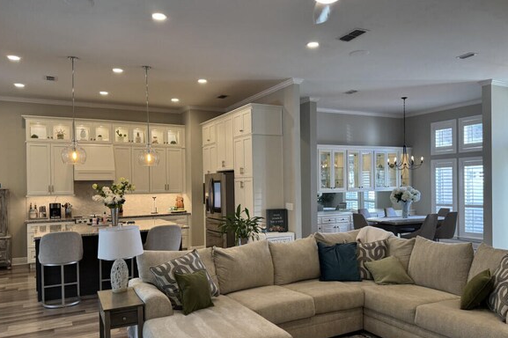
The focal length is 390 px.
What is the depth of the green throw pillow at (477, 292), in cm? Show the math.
Edge pixels: (488, 269), (468, 310)
Real size ~ 37.3 cm
Size in pixels = sqrt((488 - 468)**2 + (310 - 269)**2) = 46 px
Depth = focal length * real size / size in pixels = 390 * 37.3 / 46 = 316.2 cm
